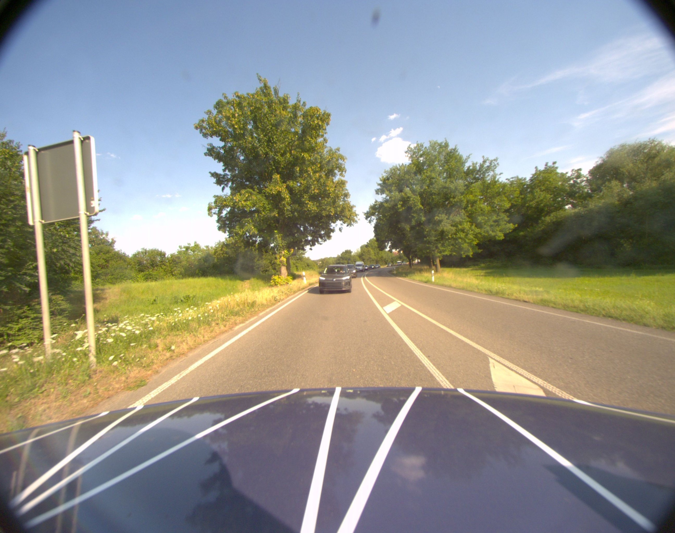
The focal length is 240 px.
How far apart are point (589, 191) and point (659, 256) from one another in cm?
1877

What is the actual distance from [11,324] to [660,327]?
46.8 feet

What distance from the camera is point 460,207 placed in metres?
26.0

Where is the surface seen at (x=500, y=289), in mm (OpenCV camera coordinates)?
(8494, 1051, 12427)

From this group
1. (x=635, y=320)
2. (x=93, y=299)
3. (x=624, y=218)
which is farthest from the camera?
(x=624, y=218)

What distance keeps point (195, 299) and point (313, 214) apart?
10.8 metres

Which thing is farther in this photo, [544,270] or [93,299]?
[544,270]

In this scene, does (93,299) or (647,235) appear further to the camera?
(647,235)

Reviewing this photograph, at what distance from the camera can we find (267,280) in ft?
69.9

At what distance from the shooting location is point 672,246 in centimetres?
2259

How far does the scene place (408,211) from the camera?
3218cm

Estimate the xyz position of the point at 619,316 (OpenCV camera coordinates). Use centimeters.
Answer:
(757, 126, 639)

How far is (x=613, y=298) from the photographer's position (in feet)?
38.6

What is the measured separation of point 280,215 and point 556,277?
26339mm

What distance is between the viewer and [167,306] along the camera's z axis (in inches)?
402

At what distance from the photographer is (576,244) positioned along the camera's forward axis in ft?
104

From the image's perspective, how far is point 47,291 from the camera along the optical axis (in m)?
6.67

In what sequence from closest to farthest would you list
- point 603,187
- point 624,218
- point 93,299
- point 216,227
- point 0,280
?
1. point 0,280
2. point 93,299
3. point 216,227
4. point 624,218
5. point 603,187

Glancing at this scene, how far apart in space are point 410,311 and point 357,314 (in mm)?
1876

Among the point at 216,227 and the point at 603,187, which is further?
the point at 603,187

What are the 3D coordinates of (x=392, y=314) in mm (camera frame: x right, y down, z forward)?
(1757, 1497, 7814)

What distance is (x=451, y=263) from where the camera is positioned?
197 ft

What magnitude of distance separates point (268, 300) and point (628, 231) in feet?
128
